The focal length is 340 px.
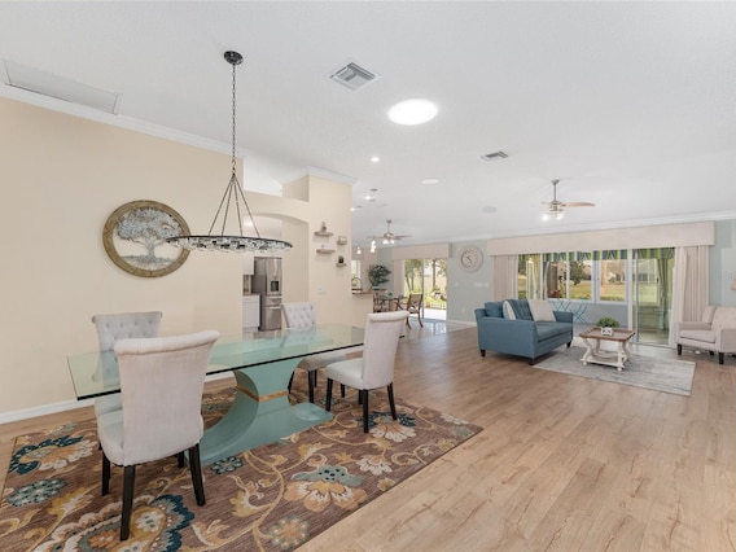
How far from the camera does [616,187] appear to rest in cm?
575

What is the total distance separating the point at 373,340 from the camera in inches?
112

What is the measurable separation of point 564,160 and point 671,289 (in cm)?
440

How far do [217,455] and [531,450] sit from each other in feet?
7.60

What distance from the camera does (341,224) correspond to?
530cm

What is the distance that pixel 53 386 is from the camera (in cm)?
300

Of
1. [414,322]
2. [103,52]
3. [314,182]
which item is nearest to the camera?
[103,52]

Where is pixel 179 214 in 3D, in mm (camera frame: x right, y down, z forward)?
(-2142, -698, 3698)

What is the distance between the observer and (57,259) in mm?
3001

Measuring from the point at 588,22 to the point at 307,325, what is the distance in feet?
11.5

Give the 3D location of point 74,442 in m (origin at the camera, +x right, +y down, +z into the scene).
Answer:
(-2.26, 1.28, 2.48)

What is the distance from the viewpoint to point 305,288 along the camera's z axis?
16.2ft

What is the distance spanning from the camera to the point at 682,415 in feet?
10.9

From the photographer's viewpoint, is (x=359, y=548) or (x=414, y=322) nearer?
(x=359, y=548)

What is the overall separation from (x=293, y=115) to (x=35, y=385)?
3466 mm

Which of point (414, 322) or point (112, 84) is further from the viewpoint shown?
point (414, 322)

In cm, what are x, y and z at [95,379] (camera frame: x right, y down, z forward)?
(-160, 60, 188)

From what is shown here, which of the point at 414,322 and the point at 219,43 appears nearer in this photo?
the point at 219,43

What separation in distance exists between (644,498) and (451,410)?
1.51 m

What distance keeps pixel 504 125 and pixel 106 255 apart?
4.25 metres

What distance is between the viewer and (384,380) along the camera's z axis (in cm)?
298

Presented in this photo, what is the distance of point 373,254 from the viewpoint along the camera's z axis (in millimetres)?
12187

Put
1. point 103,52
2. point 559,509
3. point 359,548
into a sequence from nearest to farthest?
1. point 359,548
2. point 559,509
3. point 103,52
